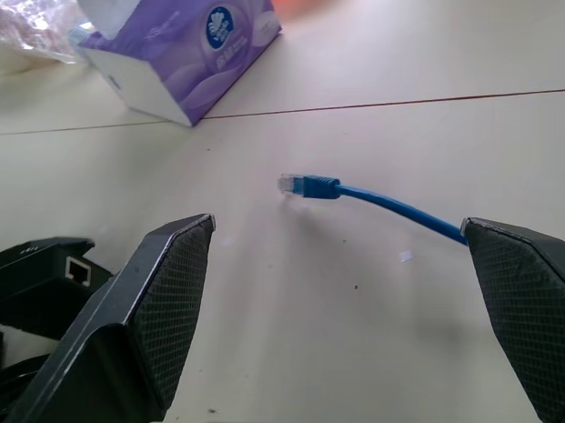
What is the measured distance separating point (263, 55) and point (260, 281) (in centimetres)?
20.4

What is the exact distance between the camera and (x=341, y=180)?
19.3cm

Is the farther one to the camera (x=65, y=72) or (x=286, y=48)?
(x=65, y=72)

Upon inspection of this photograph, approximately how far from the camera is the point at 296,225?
0.185 metres

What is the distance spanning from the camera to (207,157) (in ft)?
0.790

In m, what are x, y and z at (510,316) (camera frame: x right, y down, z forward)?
(0.051, 0.023, 0.079)

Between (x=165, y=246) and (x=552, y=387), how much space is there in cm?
7.8

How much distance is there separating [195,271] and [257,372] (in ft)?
0.271

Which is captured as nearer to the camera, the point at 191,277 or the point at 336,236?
the point at 191,277

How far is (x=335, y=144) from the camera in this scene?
0.208 meters

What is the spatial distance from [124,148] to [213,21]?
0.399 ft

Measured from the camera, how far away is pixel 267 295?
16.8 centimetres

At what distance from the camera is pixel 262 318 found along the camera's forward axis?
161mm

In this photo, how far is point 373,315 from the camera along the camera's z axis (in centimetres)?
14.6

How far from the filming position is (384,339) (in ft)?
0.454

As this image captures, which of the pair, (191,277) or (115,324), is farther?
(191,277)

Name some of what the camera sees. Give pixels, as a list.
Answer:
- cable [384, 202]

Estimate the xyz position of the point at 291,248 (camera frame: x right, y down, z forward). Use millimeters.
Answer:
(5, 18, 178)
